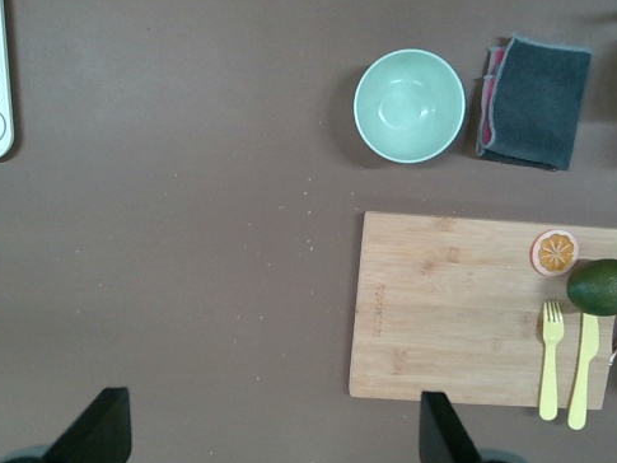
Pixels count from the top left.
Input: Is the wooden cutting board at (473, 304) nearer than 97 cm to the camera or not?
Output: yes
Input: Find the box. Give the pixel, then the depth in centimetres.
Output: not found
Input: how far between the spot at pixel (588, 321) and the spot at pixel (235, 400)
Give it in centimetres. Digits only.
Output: 45.5
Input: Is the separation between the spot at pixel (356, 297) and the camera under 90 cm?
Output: yes
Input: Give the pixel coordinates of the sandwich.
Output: not found
